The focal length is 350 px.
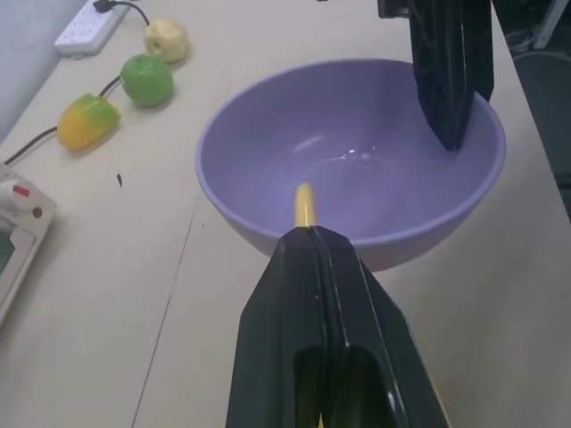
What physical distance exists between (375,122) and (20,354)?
1.311ft

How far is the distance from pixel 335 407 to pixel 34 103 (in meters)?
0.722

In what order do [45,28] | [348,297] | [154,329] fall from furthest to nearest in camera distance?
[45,28] > [154,329] > [348,297]

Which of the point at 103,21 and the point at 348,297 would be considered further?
the point at 103,21

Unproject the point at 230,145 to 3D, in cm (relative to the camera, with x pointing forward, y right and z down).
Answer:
(18.2, -2.7, -3.6)

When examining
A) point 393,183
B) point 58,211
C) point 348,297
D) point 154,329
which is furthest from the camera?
point 58,211

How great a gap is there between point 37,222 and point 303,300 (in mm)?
425

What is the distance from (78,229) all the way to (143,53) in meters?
0.349

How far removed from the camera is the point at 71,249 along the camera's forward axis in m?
0.407

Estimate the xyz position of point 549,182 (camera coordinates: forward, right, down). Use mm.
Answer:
(328, 251, -30)

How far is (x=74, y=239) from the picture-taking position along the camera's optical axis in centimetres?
41.3

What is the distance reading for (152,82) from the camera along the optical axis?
1.573ft

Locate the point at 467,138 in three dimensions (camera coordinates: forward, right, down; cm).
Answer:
(15.7, 8.2, -3.4)

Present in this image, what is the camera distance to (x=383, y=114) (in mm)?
198

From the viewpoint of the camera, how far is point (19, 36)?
570 mm

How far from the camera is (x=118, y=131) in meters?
0.500

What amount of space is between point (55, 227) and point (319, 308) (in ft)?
1.523

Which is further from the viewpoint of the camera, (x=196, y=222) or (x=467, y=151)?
(x=196, y=222)

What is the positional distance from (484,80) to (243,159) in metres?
0.124

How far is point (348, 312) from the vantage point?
0.060 meters

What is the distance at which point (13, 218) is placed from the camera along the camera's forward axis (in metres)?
0.359

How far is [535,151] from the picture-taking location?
13.77 inches

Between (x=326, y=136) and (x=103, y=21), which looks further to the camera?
(x=103, y=21)
